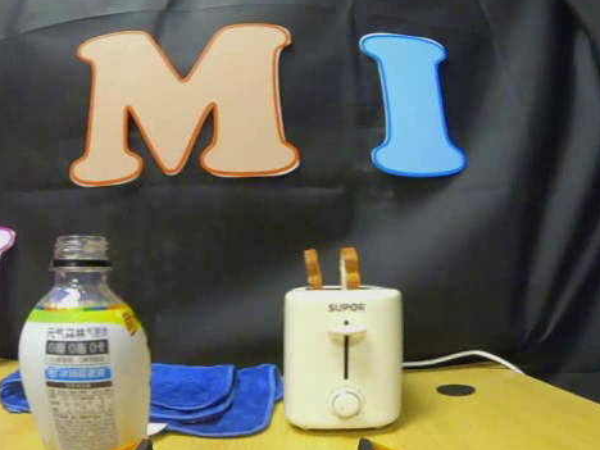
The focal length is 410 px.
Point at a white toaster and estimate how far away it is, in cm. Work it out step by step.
Location: (341, 328)
Opposite edges: (283, 357), (401, 357)
Apparent size = 401 - 283 = 118 px
Physical size ≈ 12.4 cm
Depth = focal length · physical size / apparent size = 410 · 12.4 / 118 = 43.1 cm
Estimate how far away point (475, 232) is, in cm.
61.4
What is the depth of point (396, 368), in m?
0.404
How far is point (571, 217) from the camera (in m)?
0.580
